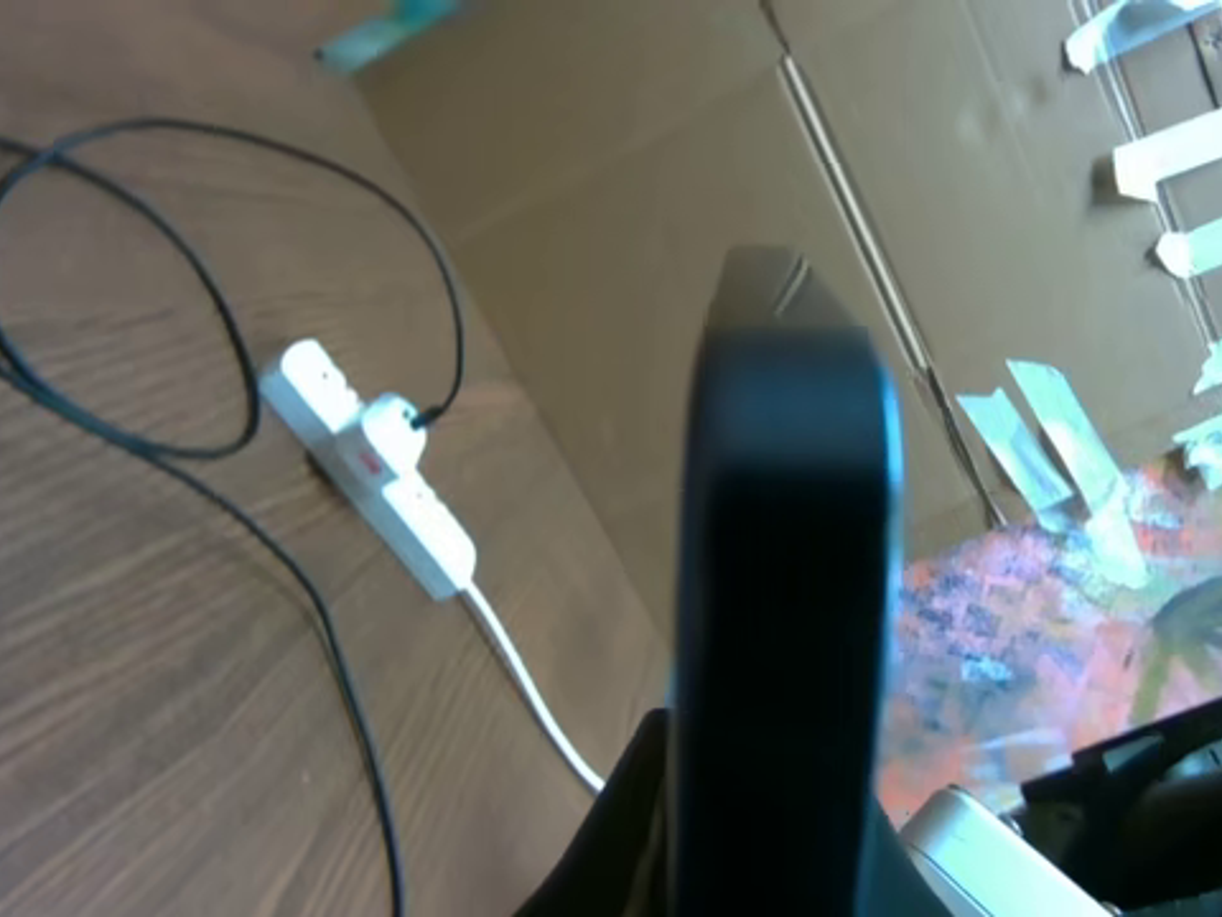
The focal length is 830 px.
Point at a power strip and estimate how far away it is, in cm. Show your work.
Location: (362, 441)
Opposite edges: (289, 346), (474, 564)
Size in pixels = sqrt((474 - 289)^2 + (564 - 346)^2) = 286 px
True size: about 20.3 cm
Distance = focal length * true size / size in pixels = 830 * 20.3 / 286 = 58.9 cm
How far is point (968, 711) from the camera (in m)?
1.10
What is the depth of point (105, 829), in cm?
32.1
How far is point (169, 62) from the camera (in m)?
0.60
